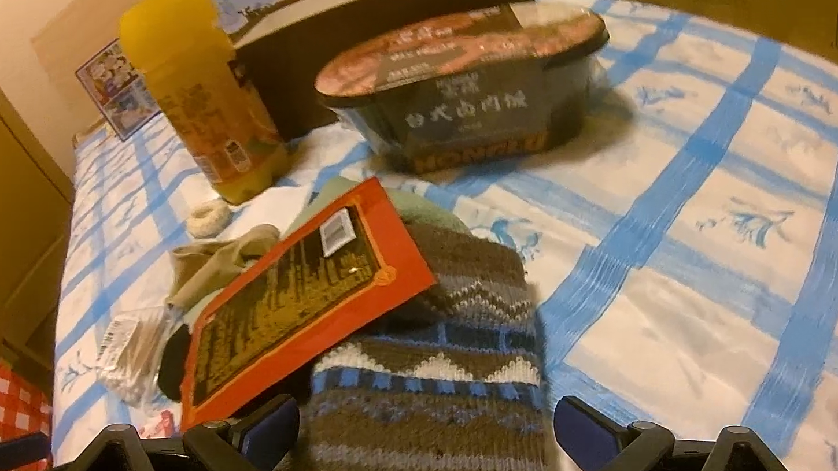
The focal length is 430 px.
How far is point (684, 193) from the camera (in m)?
0.233
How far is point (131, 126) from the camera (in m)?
0.770
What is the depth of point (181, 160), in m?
0.514
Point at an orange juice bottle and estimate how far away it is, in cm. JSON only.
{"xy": [172, 39], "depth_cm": 25.9}
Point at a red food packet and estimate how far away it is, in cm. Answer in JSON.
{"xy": [351, 266], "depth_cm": 19.4}
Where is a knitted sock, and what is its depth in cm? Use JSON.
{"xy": [422, 417], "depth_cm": 14.9}
